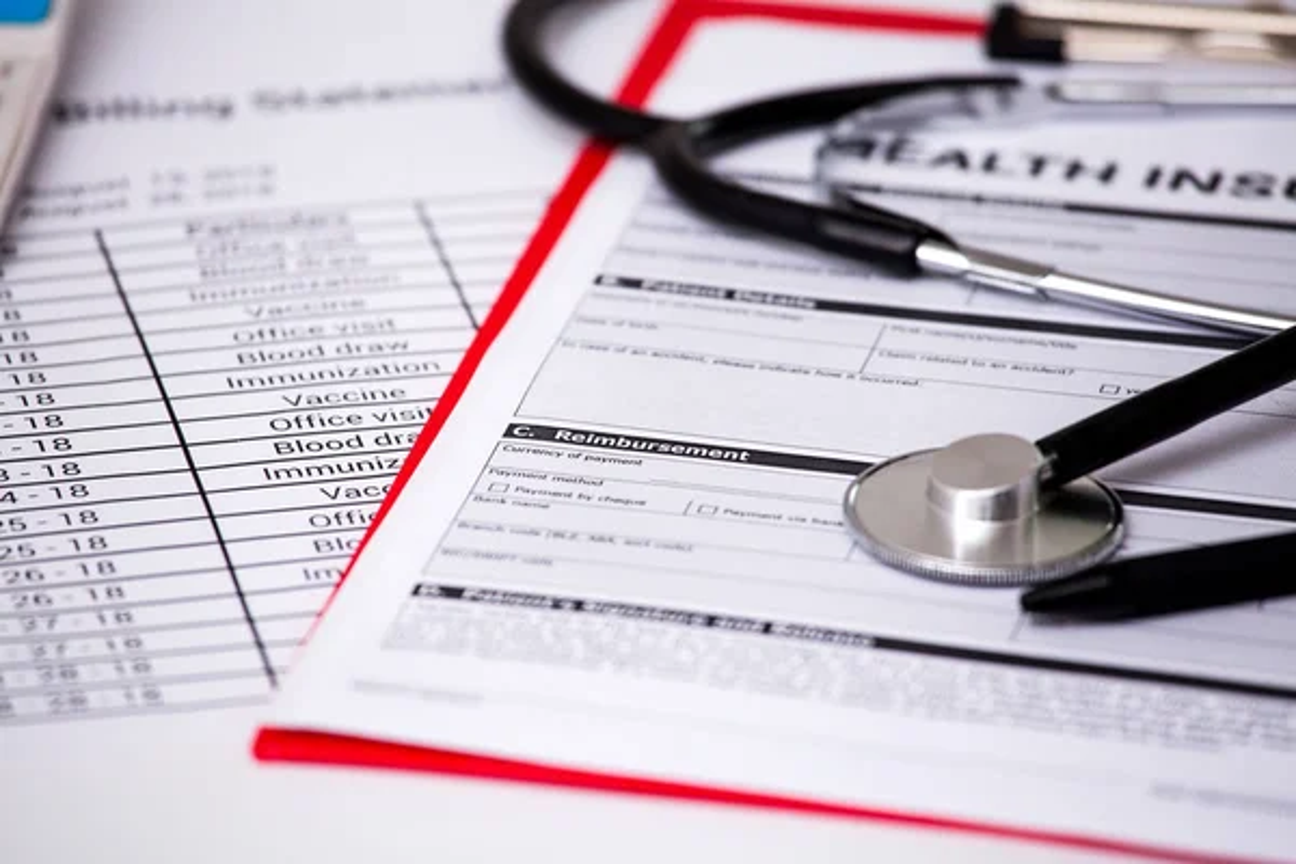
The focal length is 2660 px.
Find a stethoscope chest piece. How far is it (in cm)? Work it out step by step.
Location: (981, 515)
Endpoints: (845, 504), (1124, 528)
Span in the image = √((1124 − 845)² + (528 − 504)²) = 280 px
True span ≈ 4.5 cm
Depth = focal length × true span / span in the image = 2660 × 4.5 / 280 = 42.8 cm
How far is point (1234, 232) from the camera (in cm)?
51.9
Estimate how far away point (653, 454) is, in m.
0.457
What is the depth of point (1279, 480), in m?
0.444
